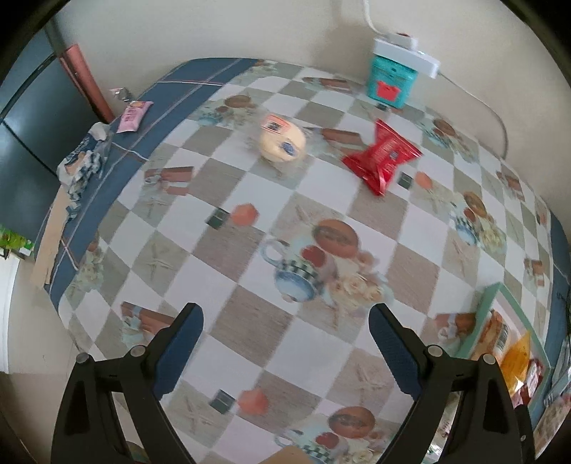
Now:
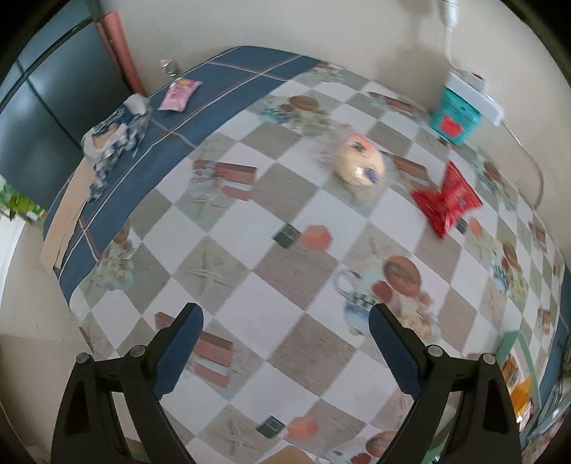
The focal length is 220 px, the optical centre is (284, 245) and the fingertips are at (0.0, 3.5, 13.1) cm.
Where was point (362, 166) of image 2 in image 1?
[278, 143]
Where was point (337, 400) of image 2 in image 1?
[281, 371]
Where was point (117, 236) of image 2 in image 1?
[91, 245]
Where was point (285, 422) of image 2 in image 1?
[234, 396]
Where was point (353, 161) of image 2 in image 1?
[269, 140]
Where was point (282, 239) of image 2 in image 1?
[213, 221]
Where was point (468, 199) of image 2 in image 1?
[400, 151]
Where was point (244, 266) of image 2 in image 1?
[184, 250]
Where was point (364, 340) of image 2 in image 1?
[300, 306]
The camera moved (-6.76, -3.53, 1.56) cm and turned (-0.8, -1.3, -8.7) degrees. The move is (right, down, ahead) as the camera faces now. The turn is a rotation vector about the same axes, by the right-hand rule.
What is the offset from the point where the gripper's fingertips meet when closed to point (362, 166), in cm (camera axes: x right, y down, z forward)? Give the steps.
Match in image 1: (278, 143)
Lens distortion: too large to triangulate
Estimated depth ~ 21.5 cm
Right of the camera ~ 8.4 cm
Down from the camera ~ -8.4 cm
Offset = (right, down, depth) - fingertips = (8.4, -8.4, 21.5) - (0.0, 3.5, 13.1) = (8.4, -11.9, 8.4) cm
Is that point where the fingertips would close? no
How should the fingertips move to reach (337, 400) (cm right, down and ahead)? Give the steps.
Match in image 1: (281, 371)
Lens distortion: too large to triangulate
Estimated depth ~ 17.2 cm
Right of the camera ~ 5.2 cm
Down from the camera ~ 15.2 cm
Offset = (right, down, depth) - fingertips = (5.2, 15.2, 17.2) - (0.0, 3.5, 13.1) = (5.2, 11.7, 4.1) cm
Is that point where the fingertips would close? no
